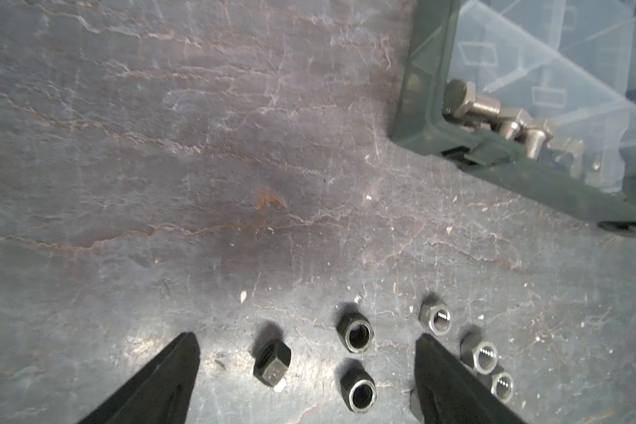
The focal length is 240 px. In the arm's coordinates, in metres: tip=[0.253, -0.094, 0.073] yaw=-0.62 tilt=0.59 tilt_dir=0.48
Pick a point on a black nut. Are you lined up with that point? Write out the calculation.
Black nut: at (273, 360)
Spot straight below the gripper: (270, 300)
Offset right in the picture ≈ -0.002 m
Offset up in the picture ≈ -0.025 m
Picture right, in the arm's axes = (cos(yaw), sin(yaw)) = (cos(-0.62), sin(-0.62)) = (0.814, -0.581)
Picture up, in the arm's axes = (-sin(yaw), cos(yaw)) = (0.581, 0.814)
Move = offset right × picture right + offset up × picture up = -0.002 × (0.814, -0.581) + (-0.025) × (0.581, 0.814) = (-0.016, -0.019) m
Target = tip + move = (0.253, -0.094) + (-0.016, -0.019) = (0.237, -0.113) m
Distance to move = √((-0.016)² + (-0.019)²) = 0.025 m
Lined up (within 0.02 m)? 0.025 ≥ 0.02, so no
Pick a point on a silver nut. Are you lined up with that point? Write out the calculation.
Silver nut: at (435, 314)
Spot straight below the gripper: (270, 300)
Offset right in the picture ≈ 0.120 m
Offset up in the picture ≈ -0.016 m
Picture right, in the arm's axes = (cos(yaw), sin(yaw)) = (cos(-0.62), sin(-0.62)) = (0.814, -0.581)
Picture up, in the arm's axes = (-sin(yaw), cos(yaw)) = (0.581, 0.814)
Move = offset right × picture right + offset up × picture up = 0.120 × (0.814, -0.581) + (-0.016) × (0.581, 0.814) = (0.088, -0.083) m
Target = tip + move = (0.253, -0.094) + (0.088, -0.083) = (0.341, -0.177) m
Distance to move = √(0.088² + (-0.083)²) = 0.121 m
Lined up (within 0.02 m)? 0.121 ≥ 0.02, so no
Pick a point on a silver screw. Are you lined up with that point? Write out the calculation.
Silver screw: at (464, 103)
Spot straight below the gripper: (270, 300)
Offset right in the picture ≈ 0.134 m
Offset up in the picture ≈ 0.127 m
Picture right, in the arm's axes = (cos(yaw), sin(yaw)) = (cos(-0.62), sin(-0.62)) = (0.814, -0.581)
Picture up, in the arm's axes = (-sin(yaw), cos(yaw)) = (0.581, 0.814)
Move = offset right × picture right + offset up × picture up = 0.134 × (0.814, -0.581) + 0.127 × (0.581, 0.814) = (0.183, 0.026) m
Target = tip + move = (0.253, -0.094) + (0.183, 0.026) = (0.436, -0.068) m
Distance to move = √(0.183² + 0.026²) = 0.185 m
Lined up (within 0.02 m)? 0.185 ≥ 0.02, so no
